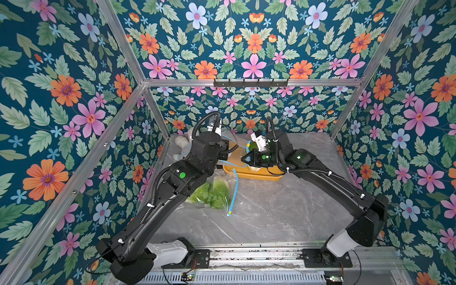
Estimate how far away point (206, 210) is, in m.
0.893
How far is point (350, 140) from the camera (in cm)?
109.0
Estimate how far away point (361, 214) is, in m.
0.433
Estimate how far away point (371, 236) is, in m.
0.426
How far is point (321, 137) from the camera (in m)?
1.226
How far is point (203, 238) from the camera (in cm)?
81.1
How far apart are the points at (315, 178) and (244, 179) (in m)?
0.559
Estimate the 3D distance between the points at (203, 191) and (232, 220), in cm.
20.2
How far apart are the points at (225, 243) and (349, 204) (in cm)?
58.3
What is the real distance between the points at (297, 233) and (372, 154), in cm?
57.0
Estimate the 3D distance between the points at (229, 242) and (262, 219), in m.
0.191
